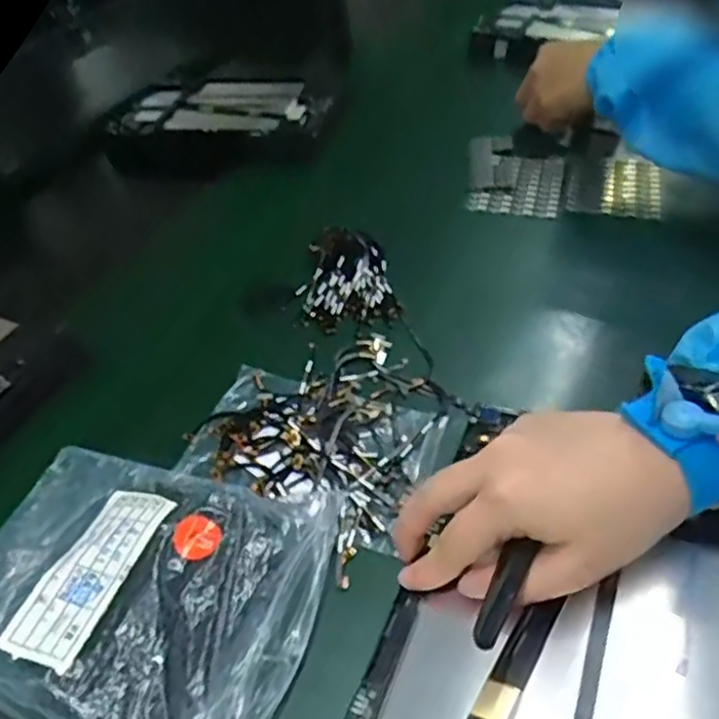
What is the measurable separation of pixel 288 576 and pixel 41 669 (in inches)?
4.54

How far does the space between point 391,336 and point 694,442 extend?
238mm

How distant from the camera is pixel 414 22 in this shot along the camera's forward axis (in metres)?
1.33

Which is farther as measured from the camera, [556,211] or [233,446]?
[556,211]

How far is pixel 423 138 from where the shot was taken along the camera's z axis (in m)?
0.59

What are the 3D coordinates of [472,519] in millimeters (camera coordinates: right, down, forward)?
(47, 66, 270)

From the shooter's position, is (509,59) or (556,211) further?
(509,59)

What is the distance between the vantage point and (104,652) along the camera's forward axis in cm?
29.8

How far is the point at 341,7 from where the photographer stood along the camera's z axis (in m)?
1.97

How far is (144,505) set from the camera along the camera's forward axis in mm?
353

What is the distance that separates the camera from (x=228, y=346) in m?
0.47

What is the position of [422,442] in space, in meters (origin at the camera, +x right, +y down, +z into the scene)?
(0.038, 0.050, 0.393)

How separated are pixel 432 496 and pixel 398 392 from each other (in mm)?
140

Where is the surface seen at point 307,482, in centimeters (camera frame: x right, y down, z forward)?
(-3.0, 7.1, 37.5)

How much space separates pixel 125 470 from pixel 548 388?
1.203ft

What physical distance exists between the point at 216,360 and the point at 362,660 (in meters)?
0.23

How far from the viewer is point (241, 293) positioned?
50.1cm

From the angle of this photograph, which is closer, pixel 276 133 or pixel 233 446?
pixel 233 446

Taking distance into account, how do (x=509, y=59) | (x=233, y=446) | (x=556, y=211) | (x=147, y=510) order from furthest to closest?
(x=509, y=59) → (x=556, y=211) → (x=233, y=446) → (x=147, y=510)

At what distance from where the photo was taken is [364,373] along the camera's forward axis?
44.0cm

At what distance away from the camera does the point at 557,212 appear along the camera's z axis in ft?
1.85

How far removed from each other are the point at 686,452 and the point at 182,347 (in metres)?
0.34

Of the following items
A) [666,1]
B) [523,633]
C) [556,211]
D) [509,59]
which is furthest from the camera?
[666,1]
